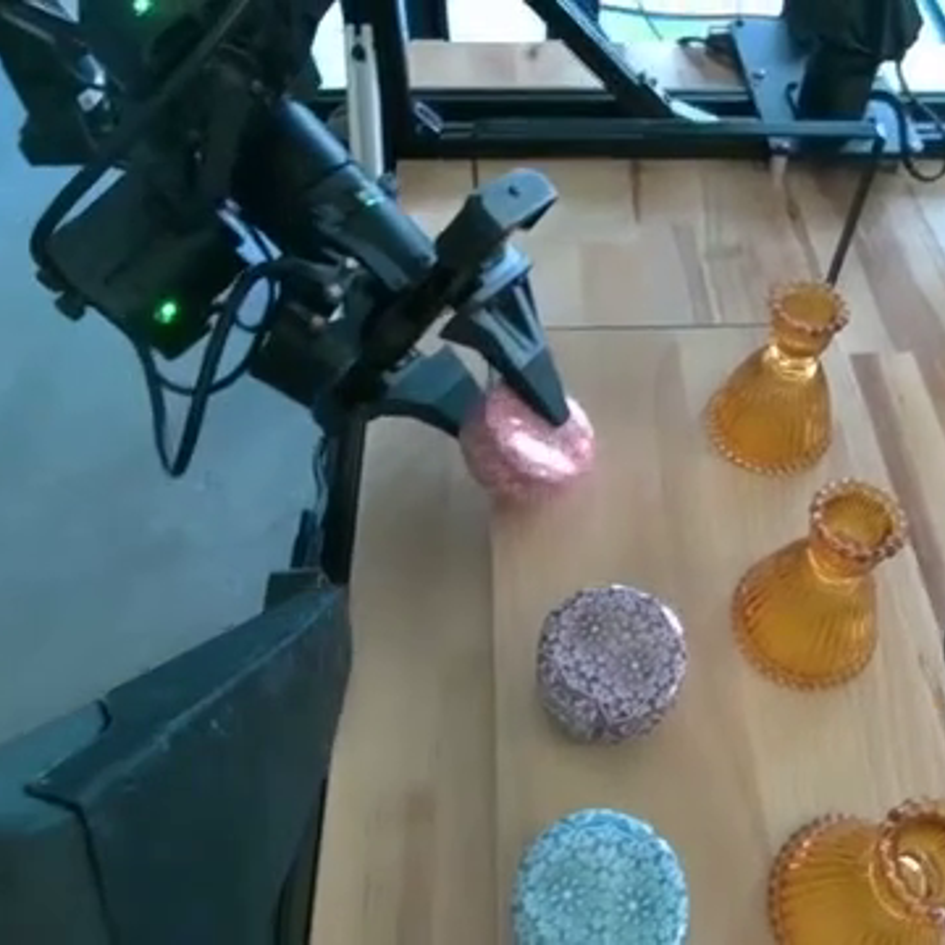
**Estimate the sideways and vertical offset of the mauve holder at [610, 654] from the gripper's line of sight. In m, please.**
0.001m to the left, 0.139m down

**Would moving the gripper 0.1m in its pointing direction leave it still before the mauve holder? Return a boolean.**
true

